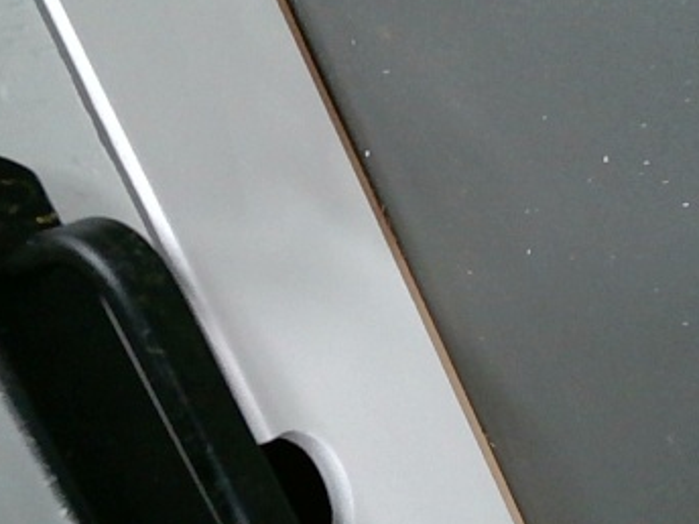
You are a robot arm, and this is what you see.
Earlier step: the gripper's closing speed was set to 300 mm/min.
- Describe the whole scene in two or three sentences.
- A pale grey panel with a raised ridge and a thin edge strip runs diagonally across the view. To its right is a darker grey surface dotted with small light specks. A dark, rounded object fills the lower left, next to a curved cut-out in the panel.
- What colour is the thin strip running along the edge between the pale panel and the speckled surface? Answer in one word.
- Brown
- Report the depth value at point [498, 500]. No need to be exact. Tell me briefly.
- Roughly 11 in from the viewpoint.
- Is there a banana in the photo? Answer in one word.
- No
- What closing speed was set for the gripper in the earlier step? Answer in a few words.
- 300 mm/min
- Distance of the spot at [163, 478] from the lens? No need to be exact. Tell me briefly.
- Roughly 6 in from the viewpoint.
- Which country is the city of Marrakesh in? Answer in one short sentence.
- Marrakesh is in Morocco.
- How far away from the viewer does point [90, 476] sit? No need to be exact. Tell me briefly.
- 6 in, roughly.
